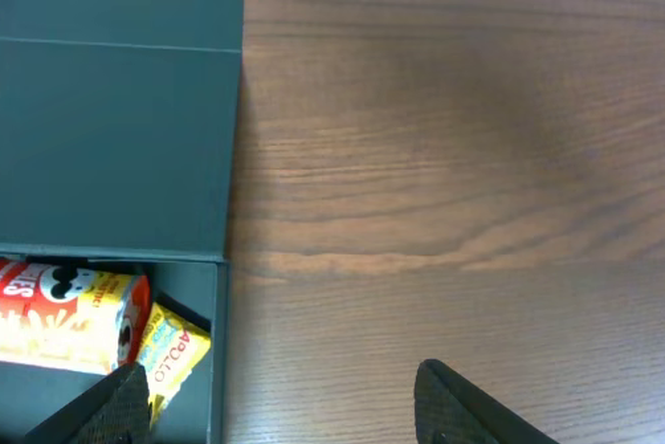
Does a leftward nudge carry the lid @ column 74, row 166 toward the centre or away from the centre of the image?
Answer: away from the centre
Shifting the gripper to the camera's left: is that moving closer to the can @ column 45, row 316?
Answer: yes
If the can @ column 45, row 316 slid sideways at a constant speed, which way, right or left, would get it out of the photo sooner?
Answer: left
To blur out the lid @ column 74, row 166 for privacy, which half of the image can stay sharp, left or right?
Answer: right
